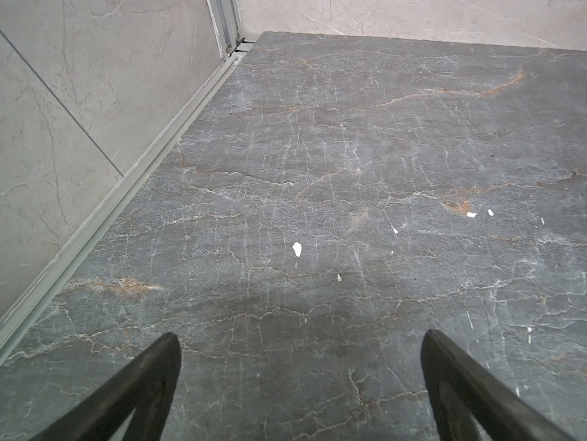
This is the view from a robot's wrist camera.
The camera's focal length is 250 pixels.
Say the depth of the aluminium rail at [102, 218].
27.3cm
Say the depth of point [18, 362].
15.2cm
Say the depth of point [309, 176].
20.9cm
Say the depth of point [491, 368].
12.8cm
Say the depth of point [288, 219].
18.8cm
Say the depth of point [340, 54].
31.7cm
